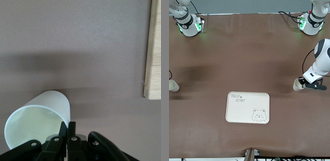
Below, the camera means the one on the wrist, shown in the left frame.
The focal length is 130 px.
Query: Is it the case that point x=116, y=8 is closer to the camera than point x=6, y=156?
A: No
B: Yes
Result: A: No
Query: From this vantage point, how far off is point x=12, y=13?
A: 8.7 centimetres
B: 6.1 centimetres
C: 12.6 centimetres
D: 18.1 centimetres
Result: D: 18.1 centimetres
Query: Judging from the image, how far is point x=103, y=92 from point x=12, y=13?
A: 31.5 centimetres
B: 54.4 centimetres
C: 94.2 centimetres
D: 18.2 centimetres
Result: D: 18.2 centimetres
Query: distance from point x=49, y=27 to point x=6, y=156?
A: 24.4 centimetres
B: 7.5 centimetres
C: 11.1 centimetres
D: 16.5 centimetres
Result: D: 16.5 centimetres
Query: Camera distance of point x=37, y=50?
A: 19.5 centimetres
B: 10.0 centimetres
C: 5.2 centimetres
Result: A: 19.5 centimetres
